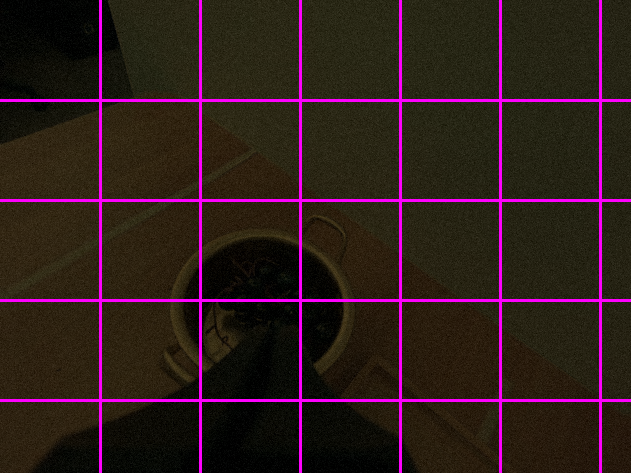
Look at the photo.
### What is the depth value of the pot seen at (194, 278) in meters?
0.353 m from the camera.

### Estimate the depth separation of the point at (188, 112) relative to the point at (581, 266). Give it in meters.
Roughly 0.259 m farther from the camera.

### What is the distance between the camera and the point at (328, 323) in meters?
It's about 0.354 m away.

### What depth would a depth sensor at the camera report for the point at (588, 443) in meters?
Estimated at 0.384 m.

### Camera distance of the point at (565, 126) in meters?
Looks like 0.296 m.

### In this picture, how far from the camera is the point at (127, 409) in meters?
About 0.332 m from the camera.

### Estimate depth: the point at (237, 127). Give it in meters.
Maybe 0.574 m.

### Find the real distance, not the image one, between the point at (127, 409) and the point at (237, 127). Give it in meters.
I get 0.404 m.

